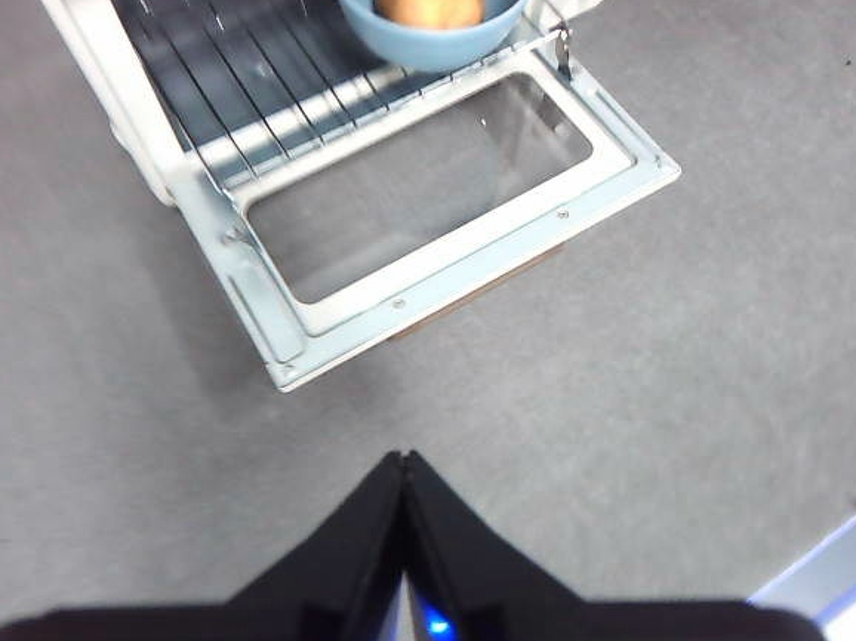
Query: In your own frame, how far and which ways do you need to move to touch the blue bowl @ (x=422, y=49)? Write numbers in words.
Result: One centimetre right; nine centimetres up; thirty-three centimetres forward.
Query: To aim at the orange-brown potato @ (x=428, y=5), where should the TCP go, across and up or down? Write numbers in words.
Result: One centimetre right; twelve centimetres up.
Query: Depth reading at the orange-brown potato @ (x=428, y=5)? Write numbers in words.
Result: Forty-one centimetres.
